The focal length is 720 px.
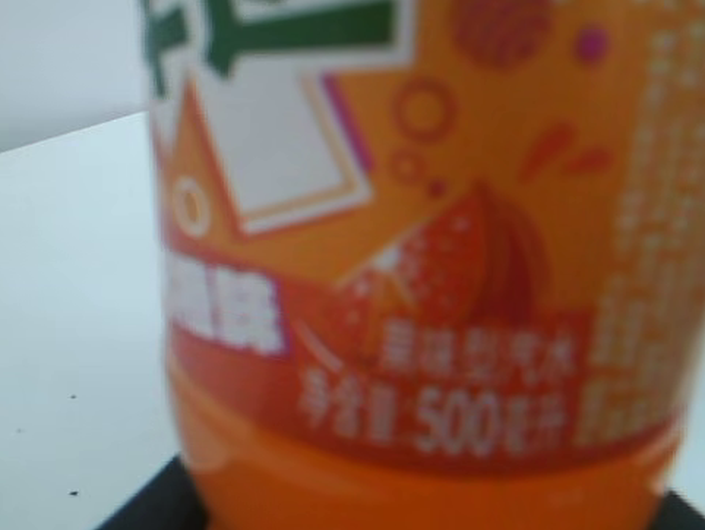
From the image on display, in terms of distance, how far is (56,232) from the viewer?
42.0 cm

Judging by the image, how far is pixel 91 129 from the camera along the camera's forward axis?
592 millimetres

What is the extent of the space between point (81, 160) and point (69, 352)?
0.808 ft

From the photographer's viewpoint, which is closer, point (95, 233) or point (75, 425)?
point (75, 425)

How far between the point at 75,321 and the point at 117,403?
68 millimetres

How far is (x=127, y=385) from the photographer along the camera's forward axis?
0.30 m

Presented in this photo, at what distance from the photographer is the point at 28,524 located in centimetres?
23.3

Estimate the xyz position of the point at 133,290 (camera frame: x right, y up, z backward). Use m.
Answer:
(-0.111, -0.013, -0.371)

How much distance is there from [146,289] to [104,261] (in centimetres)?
3.9

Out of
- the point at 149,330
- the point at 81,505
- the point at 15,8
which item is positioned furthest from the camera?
the point at 15,8

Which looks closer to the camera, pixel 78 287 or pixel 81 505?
pixel 81 505

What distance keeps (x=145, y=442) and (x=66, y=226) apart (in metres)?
0.20

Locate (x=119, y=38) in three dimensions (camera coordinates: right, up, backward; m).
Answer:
(-0.208, 0.203, -0.660)

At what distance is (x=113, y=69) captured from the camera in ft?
2.18

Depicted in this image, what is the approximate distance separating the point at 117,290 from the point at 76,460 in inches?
4.89

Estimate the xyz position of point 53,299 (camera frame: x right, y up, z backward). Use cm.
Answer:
(-14.4, -1.7, -35.6)

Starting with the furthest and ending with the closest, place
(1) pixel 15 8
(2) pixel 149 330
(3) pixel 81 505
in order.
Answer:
(1) pixel 15 8
(2) pixel 149 330
(3) pixel 81 505

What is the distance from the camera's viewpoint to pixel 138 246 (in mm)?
417

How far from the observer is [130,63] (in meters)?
0.68

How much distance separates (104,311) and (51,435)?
90 mm

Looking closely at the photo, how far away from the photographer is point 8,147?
2.012 ft

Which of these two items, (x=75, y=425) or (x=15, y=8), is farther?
(x=15, y=8)

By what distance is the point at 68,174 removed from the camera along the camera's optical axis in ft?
1.64
